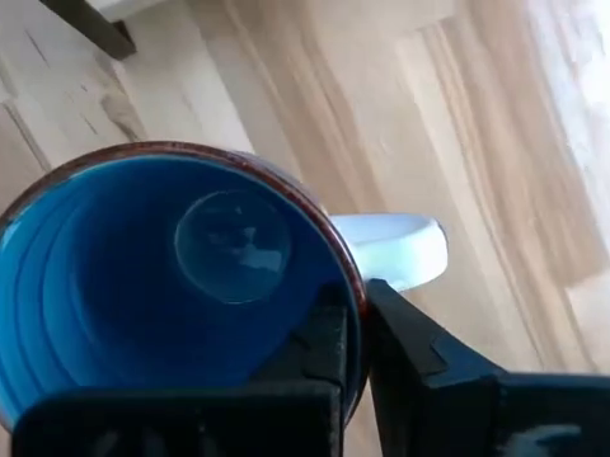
- So how much further back is point (x=479, y=61) than point (x=216, y=199), then?
Options: 4.0 centimeters | 5.8 centimeters | 2.7 centimeters
- 5.8 centimeters
- Is the blue mug at (x=162, y=286) or is point (x=117, y=71) the farther one from the camera?
Options: point (x=117, y=71) | the blue mug at (x=162, y=286)
- point (x=117, y=71)
- As seen in the photo, which lies farther from the camera: point (x=402, y=306) or point (x=270, y=27)?
Options: point (x=270, y=27) | point (x=402, y=306)
- point (x=270, y=27)
- Which is nearer to the camera, would you say: point (x=292, y=121) or point (x=121, y=348)?
Options: point (x=121, y=348) | point (x=292, y=121)
- point (x=121, y=348)
- distance point (x=121, y=348) and the blue mug at (x=162, y=286)
Options: 0.3 centimeters | 2.9 centimeters | 0.7 centimeters | 1.4 centimeters
- 2.9 centimeters
- Kindly provide the distance between point (x=292, y=121) and point (x=270, y=27).
Options: 6.7 centimeters | 4.7 centimeters
- 4.7 centimeters
